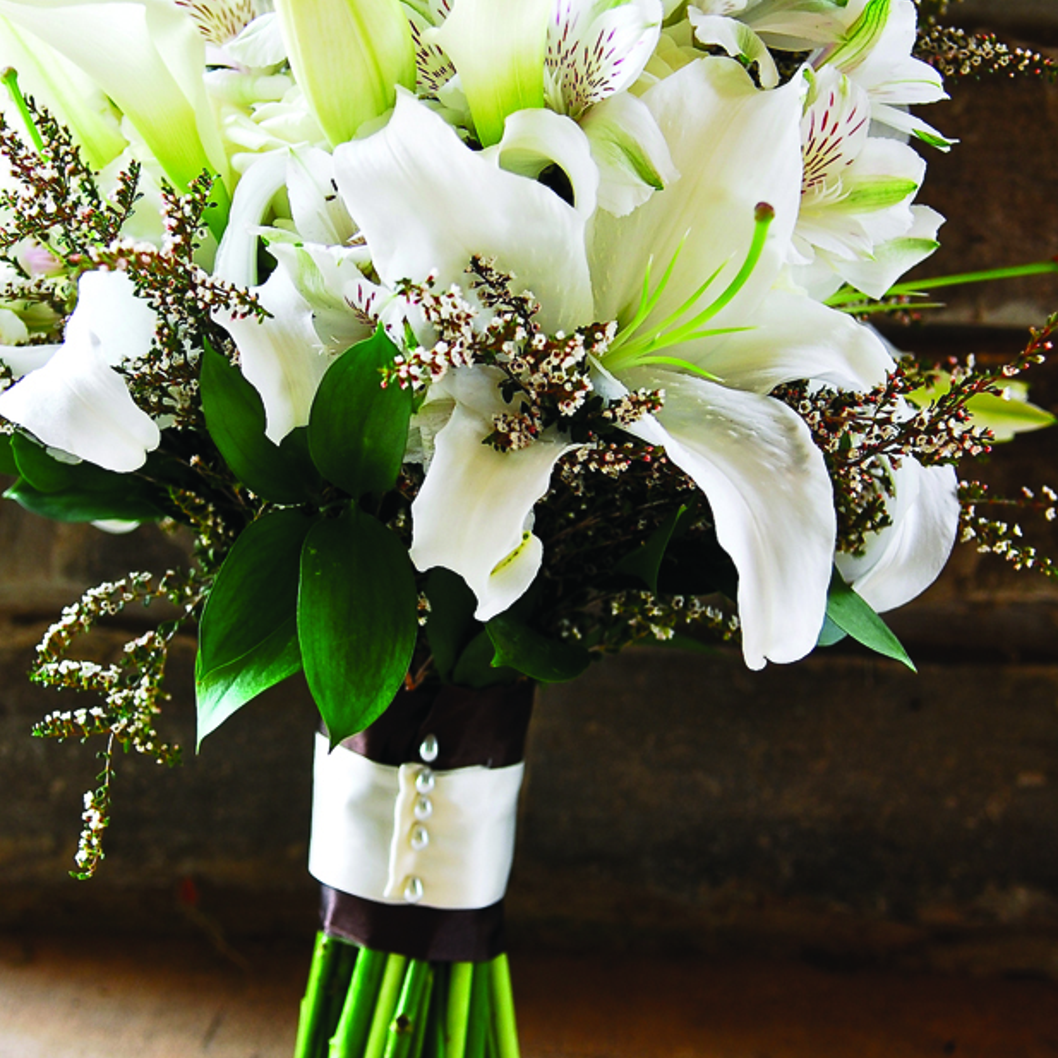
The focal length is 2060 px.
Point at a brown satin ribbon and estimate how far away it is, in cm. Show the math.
Position in the image: (458, 746)
Endpoints: (405, 952), (463, 688)
Span in pixels = √((463 - 405)² + (952 - 688)²) = 270 px
True span ≈ 7.8 cm
Depth = focal length × true span / span in pixels = 2060 × 7.8 / 270 = 59.5 cm
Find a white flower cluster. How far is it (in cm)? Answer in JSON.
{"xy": [504, 160], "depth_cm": 50.7}
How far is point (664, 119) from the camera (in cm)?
50.7
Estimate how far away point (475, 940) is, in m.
0.598
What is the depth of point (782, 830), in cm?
78.1
